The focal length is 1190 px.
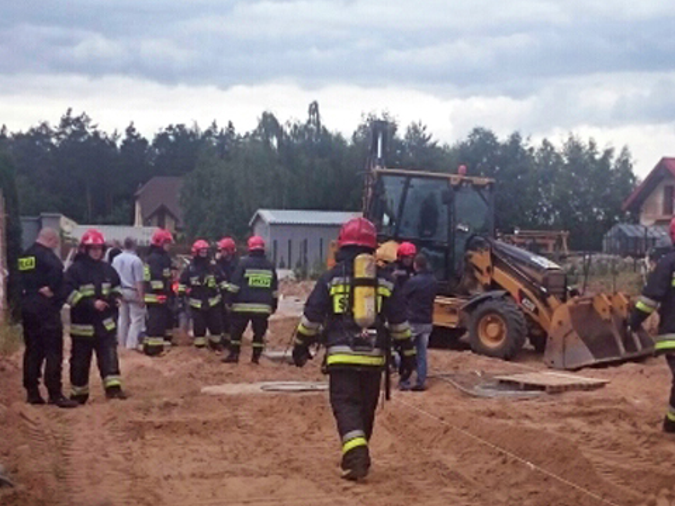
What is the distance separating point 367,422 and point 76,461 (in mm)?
2428

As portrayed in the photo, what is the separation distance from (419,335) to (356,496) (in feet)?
18.4

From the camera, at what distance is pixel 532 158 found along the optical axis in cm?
6727

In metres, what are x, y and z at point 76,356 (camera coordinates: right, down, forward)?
(-2.79, 1.11, 12.69)

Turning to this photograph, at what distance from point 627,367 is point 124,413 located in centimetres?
761

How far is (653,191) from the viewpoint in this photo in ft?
186

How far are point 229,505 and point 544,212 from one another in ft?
188

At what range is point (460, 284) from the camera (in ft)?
61.7

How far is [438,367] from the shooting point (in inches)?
639

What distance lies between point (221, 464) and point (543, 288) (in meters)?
9.18

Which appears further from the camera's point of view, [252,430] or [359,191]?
[359,191]

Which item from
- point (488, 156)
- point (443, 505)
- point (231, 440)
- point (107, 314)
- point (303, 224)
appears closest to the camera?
point (443, 505)

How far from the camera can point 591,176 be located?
71.1 m

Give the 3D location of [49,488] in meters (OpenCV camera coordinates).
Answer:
(-2.09, 1.71, 8.61)

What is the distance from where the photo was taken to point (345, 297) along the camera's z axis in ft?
30.5

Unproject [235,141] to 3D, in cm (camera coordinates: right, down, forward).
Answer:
(-620, -680, 7227)

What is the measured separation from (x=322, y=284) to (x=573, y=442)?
2.64 meters

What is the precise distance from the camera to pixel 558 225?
6230 centimetres

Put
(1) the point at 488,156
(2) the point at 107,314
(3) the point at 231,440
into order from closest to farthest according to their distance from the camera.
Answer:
(3) the point at 231,440 → (2) the point at 107,314 → (1) the point at 488,156

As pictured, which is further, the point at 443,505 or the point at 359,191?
the point at 359,191

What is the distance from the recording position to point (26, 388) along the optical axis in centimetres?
1267

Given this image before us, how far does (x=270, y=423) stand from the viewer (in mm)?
11474

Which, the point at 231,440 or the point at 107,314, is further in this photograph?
the point at 107,314
